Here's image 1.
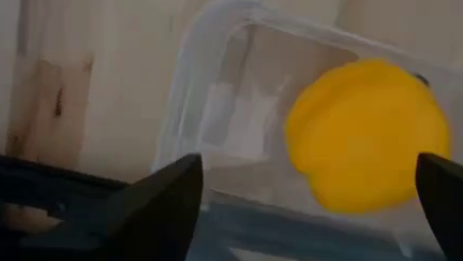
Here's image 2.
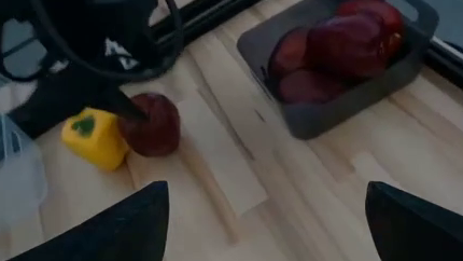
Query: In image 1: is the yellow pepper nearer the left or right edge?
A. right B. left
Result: A
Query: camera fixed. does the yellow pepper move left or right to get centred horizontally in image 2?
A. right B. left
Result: A
